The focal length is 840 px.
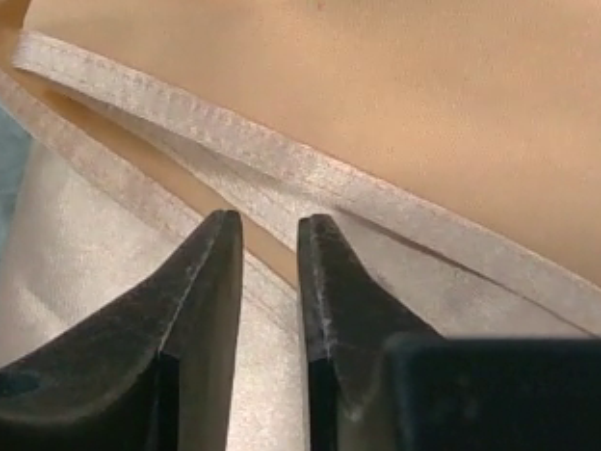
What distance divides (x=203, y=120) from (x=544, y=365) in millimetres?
135

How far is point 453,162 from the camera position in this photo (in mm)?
149

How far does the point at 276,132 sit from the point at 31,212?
0.273 feet

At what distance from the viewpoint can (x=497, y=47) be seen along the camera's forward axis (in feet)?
0.466

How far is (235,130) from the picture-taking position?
0.531 ft

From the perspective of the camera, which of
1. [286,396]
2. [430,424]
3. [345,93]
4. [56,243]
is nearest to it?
[430,424]

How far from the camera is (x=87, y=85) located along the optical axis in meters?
0.169

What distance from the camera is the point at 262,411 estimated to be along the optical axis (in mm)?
183

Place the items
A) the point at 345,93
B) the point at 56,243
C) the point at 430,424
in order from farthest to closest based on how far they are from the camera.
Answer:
the point at 56,243 → the point at 345,93 → the point at 430,424

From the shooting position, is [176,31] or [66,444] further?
[176,31]

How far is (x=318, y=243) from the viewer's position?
0.126 meters

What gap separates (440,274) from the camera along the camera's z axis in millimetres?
158

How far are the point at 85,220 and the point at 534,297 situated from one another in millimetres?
112

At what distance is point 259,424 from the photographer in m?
0.183

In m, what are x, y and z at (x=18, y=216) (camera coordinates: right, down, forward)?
(-0.072, -0.003, 0.215)

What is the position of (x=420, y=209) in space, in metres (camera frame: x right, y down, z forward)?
(0.021, -0.003, 0.149)

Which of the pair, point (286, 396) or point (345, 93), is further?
point (286, 396)

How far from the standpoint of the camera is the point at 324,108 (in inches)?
6.23

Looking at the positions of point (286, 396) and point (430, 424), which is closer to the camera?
point (430, 424)

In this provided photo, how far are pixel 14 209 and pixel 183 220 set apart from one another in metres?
0.061

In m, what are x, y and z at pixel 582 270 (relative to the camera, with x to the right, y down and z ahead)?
(0.047, 0.007, 0.141)

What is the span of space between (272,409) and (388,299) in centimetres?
8.7
